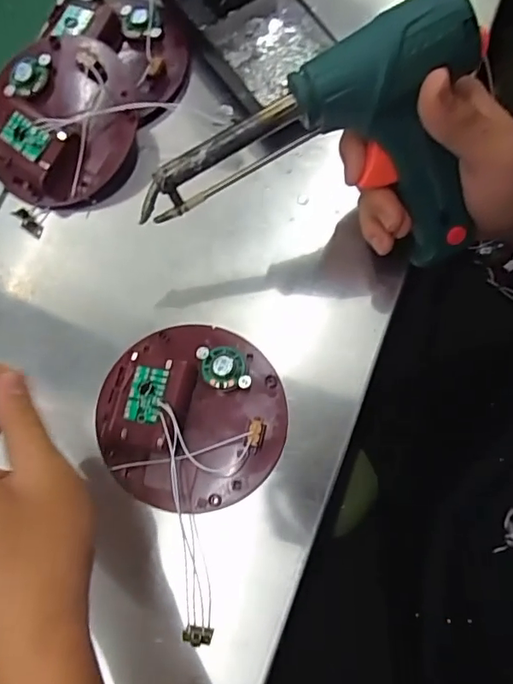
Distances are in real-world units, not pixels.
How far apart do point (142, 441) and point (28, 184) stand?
0.212 metres

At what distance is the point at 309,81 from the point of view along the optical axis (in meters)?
0.273

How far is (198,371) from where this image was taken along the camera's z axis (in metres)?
0.334

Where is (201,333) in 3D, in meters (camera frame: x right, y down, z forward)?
(-0.039, -0.003, 0.348)

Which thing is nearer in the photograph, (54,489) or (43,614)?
(43,614)

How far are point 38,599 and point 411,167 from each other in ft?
0.968

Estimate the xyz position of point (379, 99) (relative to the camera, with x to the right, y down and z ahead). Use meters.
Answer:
(0.060, -0.119, 0.282)

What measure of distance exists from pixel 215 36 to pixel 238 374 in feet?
0.869

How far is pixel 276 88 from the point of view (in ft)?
1.330

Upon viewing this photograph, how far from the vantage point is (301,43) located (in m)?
0.417

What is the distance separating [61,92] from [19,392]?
0.263 meters

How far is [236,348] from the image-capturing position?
34.0cm

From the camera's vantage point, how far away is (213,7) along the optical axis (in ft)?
1.405

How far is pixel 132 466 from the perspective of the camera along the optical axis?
31.5 cm

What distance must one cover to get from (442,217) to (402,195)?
3.0cm

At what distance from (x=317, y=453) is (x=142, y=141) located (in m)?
0.361

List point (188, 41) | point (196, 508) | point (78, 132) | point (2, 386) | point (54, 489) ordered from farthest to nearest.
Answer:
1. point (188, 41)
2. point (78, 132)
3. point (196, 508)
4. point (2, 386)
5. point (54, 489)

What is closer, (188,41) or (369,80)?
(369,80)

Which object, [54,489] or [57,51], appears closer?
[54,489]

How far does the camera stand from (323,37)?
0.412 meters

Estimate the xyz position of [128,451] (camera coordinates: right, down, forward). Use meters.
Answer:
(-0.081, 0.070, 0.311)

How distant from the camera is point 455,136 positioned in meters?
0.284

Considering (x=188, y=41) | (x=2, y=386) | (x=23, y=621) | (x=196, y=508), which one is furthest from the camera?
(x=188, y=41)
